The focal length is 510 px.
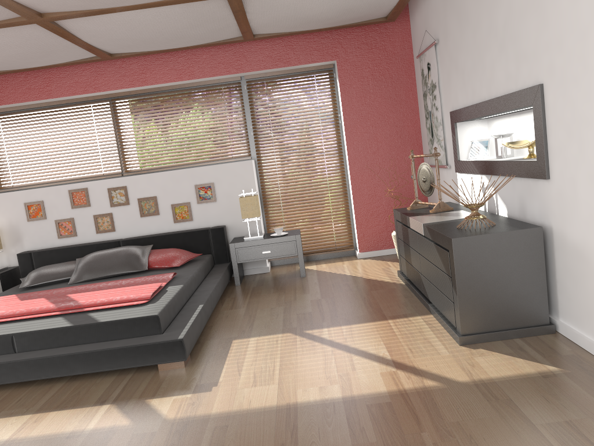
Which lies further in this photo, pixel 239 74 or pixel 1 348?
pixel 239 74

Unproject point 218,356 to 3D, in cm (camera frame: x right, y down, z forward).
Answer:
(-49, 83, 321)

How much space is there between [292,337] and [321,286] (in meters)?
1.25

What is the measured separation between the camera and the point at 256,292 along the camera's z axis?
15.4 feet

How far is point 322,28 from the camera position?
16.4 ft

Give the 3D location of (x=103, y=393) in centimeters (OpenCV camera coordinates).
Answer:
(-108, 95, 287)

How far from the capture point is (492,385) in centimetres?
237

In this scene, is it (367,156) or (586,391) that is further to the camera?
(367,156)

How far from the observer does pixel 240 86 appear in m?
5.54

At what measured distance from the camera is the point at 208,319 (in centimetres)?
404

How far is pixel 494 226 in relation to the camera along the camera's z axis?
3032 millimetres

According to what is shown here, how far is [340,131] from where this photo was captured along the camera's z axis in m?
5.63

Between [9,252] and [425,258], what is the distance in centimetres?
438

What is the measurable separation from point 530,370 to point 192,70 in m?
4.28

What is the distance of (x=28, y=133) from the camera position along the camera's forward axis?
221 inches

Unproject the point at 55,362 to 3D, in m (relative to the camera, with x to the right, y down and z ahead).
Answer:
(-1.44, 0.83, 3.06)

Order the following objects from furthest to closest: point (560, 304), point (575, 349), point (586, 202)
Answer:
point (560, 304) > point (575, 349) > point (586, 202)

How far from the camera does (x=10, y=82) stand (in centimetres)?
534

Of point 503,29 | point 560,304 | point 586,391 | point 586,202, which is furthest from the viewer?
point 503,29

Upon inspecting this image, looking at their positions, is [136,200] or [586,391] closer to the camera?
[586,391]

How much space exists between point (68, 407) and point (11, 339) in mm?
763

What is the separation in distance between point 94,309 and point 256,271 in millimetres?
2206

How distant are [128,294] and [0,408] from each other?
104 cm
